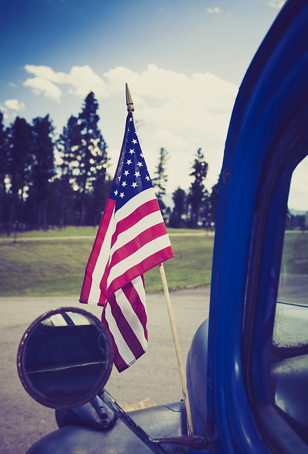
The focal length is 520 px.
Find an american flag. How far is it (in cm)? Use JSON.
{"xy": [126, 252], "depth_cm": 84.1}
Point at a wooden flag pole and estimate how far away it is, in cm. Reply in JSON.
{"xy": [168, 307], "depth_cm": 76.8}
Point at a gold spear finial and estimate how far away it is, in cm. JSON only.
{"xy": [129, 100], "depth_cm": 86.4}
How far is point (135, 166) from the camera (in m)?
0.861
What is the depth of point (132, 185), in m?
0.856
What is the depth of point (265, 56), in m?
0.561
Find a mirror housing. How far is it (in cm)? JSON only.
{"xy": [65, 358], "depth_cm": 60.9}
